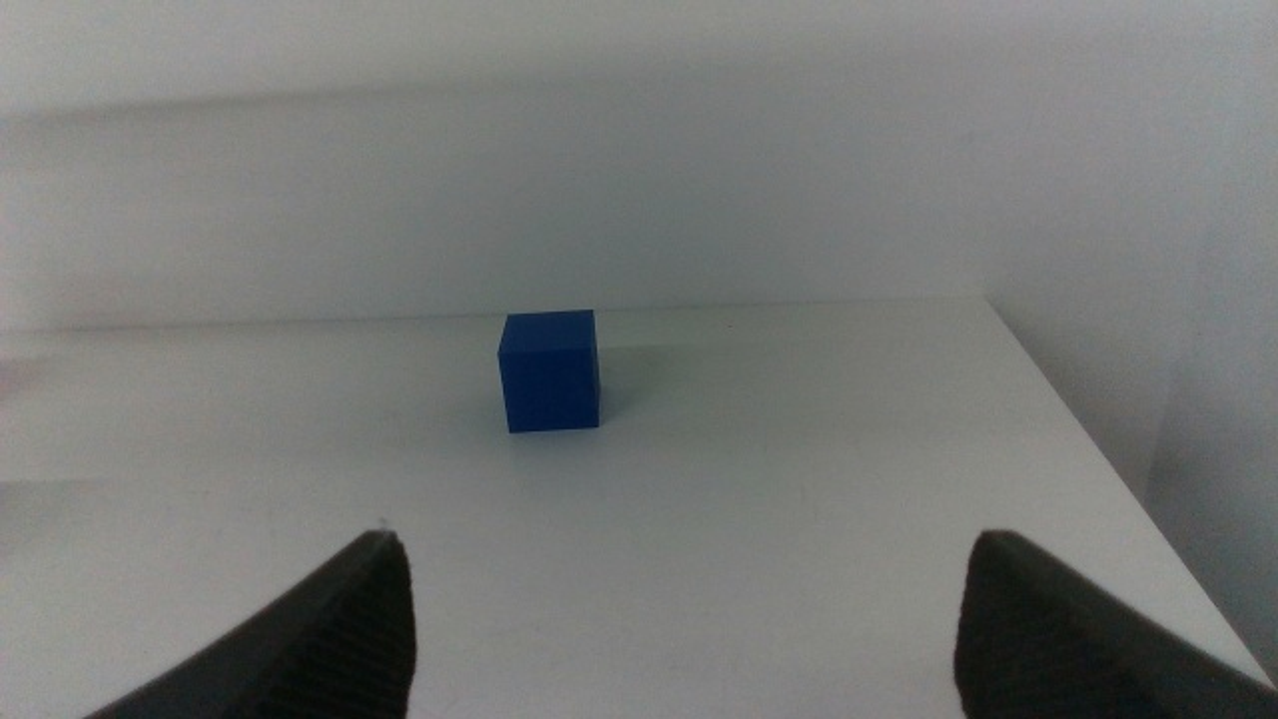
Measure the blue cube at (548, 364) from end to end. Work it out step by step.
Actual size ≈ 6.5 cm
Endpoints: (545, 314), (553, 427)
Size in pixels = √((553 − 545)² + (427 − 314)²) = 113 px
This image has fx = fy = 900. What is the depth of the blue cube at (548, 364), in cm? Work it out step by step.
Depth = focal length × actual size ÷ size in pixels = 900 × 6.5 ÷ 113 = 51.8 cm
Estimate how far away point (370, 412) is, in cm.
53.7
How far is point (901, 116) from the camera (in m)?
0.602
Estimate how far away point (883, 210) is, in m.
0.630
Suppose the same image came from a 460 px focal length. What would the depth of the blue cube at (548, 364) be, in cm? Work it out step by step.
Depth = focal length × actual size ÷ size in pixels = 460 × 6.5 ÷ 113 = 26.5 cm
